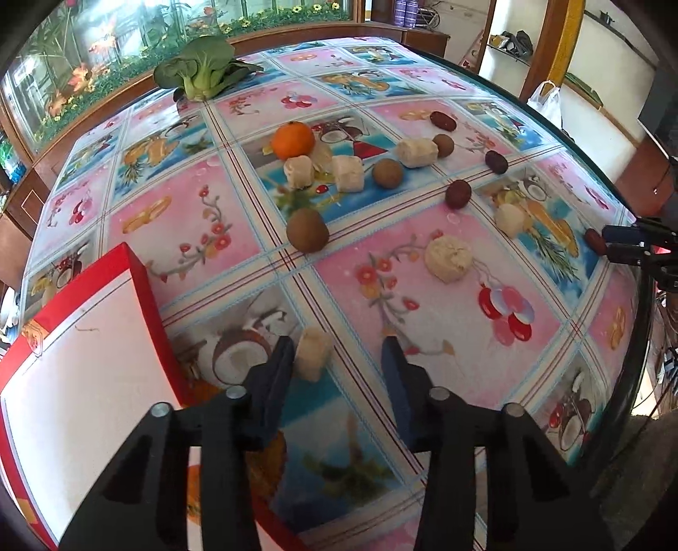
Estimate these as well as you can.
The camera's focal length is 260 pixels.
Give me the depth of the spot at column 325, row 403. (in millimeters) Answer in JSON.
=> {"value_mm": 113}
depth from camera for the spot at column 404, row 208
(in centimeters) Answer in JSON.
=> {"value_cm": 17.1}
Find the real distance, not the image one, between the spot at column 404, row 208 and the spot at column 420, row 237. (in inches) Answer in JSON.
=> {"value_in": 1.0}
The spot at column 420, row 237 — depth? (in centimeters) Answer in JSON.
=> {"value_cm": 15.9}
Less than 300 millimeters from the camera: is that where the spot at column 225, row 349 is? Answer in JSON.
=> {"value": true}
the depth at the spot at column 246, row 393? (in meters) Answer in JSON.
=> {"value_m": 0.075}
